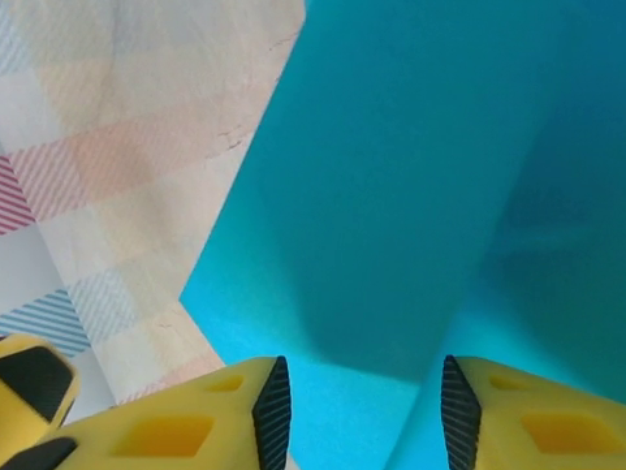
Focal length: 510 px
Alignment to the plane seen at (467, 136), two components please: lateral and vertical.
(A) 1.6 cm to the right and 4.4 cm down
(B) 1.6 cm to the right and 4.4 cm up
B
Camera distance of the plane seen at (467, 136)?
(A) 4.3 cm
(B) 28.6 cm
(C) 8.1 cm
(D) 15.3 cm
C
